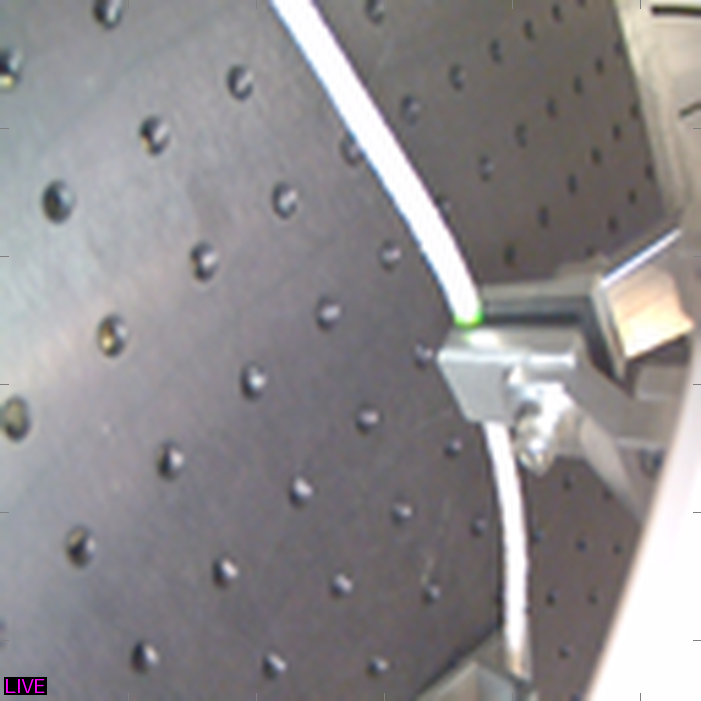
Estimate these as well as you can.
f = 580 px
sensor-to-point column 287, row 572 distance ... 13.9 cm
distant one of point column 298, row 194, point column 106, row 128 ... Point column 298, row 194
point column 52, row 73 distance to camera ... 10.4 cm
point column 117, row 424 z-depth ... 11.5 cm
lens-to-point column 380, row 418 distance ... 15.7 cm
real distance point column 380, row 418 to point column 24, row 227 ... 9.7 cm
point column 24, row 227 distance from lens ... 10.3 cm
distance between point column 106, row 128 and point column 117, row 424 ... 4.7 cm
